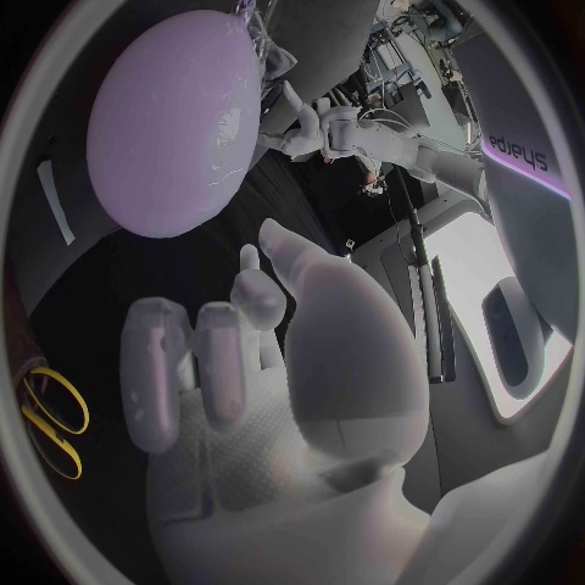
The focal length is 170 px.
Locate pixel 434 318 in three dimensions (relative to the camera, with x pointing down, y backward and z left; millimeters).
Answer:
(74, -430, -506)

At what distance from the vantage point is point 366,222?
253.9 centimetres

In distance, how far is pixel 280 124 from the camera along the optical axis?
0.474 meters

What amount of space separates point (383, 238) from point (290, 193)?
66.25 inches

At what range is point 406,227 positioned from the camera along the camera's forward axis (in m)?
2.164

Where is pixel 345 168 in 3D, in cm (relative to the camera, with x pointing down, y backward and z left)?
(-152.8, -218.8, -89.9)

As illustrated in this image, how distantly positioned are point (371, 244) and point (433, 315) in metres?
2.425

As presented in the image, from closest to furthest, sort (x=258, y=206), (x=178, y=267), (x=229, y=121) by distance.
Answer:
(x=229, y=121) < (x=178, y=267) < (x=258, y=206)

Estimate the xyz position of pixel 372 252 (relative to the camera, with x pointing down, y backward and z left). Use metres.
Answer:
(-0.505, -2.433, -1.375)

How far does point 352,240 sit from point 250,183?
2085 mm

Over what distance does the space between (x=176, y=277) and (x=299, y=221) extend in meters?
1.466

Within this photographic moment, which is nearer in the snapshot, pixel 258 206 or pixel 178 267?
pixel 178 267

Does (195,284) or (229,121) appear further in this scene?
(195,284)

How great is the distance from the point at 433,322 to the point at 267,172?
1.689 m

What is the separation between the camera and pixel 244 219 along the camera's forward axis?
39.61 inches

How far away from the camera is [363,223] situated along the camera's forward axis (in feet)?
8.382

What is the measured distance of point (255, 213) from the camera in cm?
112.7

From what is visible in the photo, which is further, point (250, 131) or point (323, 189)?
point (323, 189)

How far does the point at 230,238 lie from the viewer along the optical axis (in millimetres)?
868

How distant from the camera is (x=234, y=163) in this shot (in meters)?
0.111

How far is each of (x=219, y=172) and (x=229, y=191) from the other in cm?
2.6

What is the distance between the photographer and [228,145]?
0.314 ft

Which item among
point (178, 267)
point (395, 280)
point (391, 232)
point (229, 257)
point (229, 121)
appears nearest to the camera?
point (229, 121)
